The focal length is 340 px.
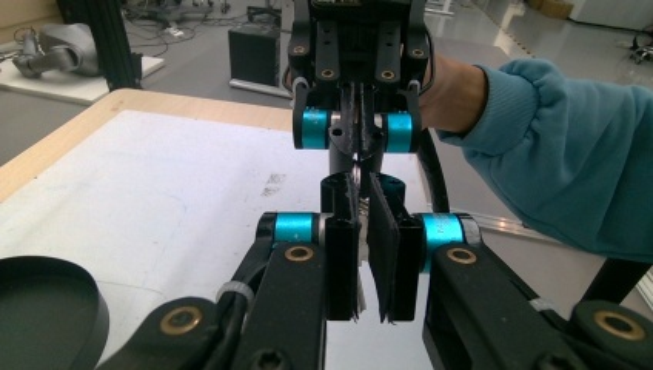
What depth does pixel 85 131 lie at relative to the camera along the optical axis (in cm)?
53.5

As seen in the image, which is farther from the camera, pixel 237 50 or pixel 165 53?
pixel 165 53

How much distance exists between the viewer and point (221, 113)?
2.087ft

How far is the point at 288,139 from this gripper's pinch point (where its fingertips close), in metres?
0.46

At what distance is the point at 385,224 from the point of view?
0.275ft

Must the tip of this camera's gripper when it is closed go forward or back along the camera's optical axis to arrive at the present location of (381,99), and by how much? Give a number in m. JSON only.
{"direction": "forward", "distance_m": 0.037}

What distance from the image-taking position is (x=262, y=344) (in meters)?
0.05

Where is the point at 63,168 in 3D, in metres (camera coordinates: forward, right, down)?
(0.438, -0.347, -0.021)

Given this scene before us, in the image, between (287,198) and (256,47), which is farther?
(256,47)

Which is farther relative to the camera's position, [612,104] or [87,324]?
[87,324]

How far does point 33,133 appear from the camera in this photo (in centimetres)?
158.4

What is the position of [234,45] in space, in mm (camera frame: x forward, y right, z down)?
(2083, -574, -872)

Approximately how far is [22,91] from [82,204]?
207.9 cm

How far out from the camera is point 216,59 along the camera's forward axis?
8.570ft

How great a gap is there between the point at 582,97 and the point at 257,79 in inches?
84.03

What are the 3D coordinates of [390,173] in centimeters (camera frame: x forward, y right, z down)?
(51.5, 9.8, -1.8)

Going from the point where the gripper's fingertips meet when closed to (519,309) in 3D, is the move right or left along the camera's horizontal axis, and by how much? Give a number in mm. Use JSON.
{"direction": "right", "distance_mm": 22}

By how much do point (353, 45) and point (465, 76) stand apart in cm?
12.2

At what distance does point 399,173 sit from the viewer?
20.34 inches

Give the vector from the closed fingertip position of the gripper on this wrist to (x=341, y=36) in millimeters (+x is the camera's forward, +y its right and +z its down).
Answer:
(54, -2, -82)

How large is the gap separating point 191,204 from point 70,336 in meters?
0.18

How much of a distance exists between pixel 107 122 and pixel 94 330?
39.1cm

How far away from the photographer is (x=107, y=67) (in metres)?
1.20

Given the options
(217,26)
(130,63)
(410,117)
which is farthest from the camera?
(217,26)

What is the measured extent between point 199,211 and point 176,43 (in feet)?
9.50

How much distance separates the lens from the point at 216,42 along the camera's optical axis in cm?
293.2

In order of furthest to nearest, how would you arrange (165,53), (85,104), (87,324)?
(165,53), (85,104), (87,324)
